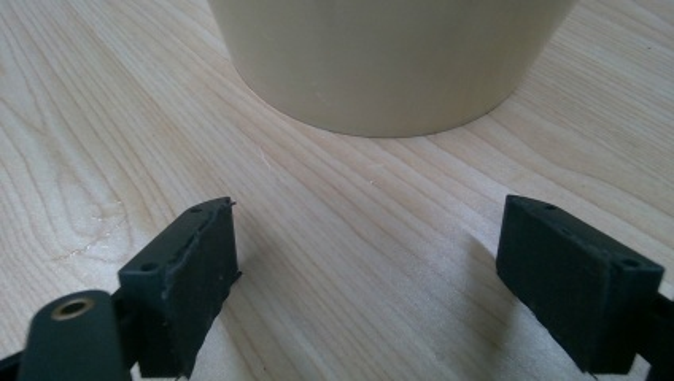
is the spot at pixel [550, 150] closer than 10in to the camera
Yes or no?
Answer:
yes
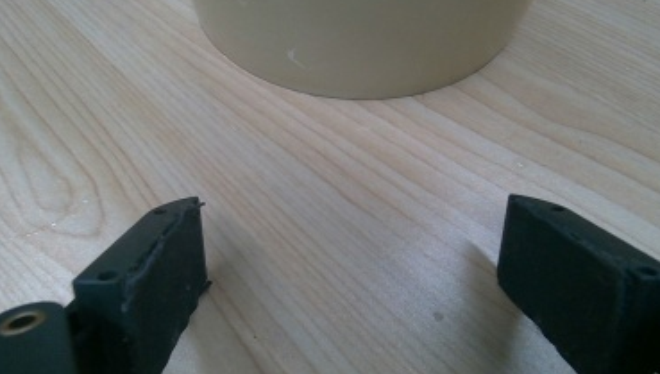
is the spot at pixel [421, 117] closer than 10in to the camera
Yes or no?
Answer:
yes
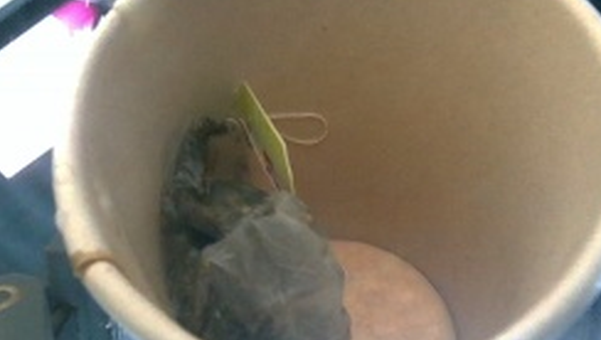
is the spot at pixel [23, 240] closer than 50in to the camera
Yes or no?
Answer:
no
